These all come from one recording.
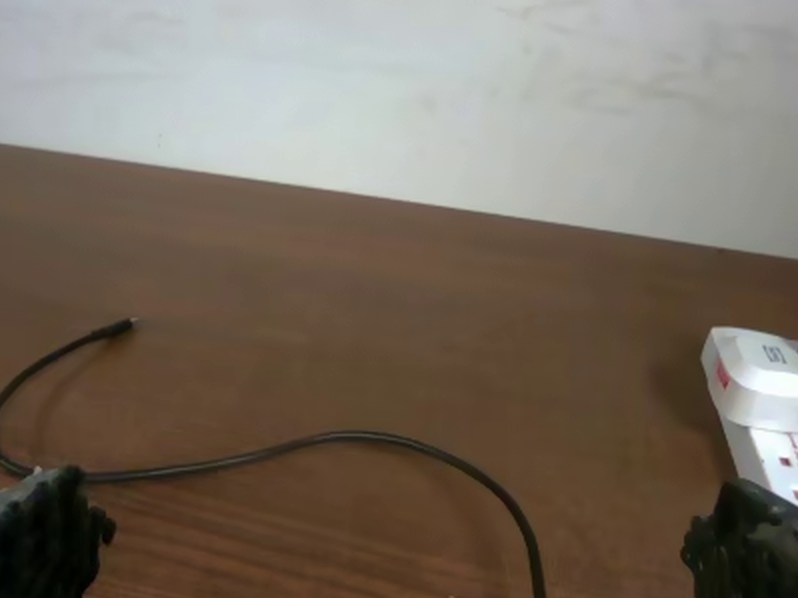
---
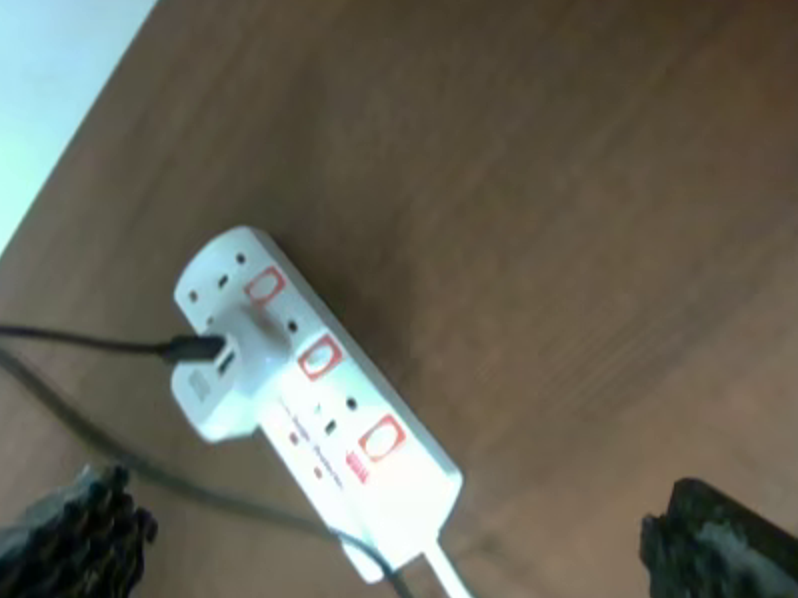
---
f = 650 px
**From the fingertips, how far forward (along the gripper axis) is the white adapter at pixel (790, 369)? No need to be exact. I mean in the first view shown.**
215 mm

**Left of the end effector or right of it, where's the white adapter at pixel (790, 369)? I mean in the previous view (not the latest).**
right

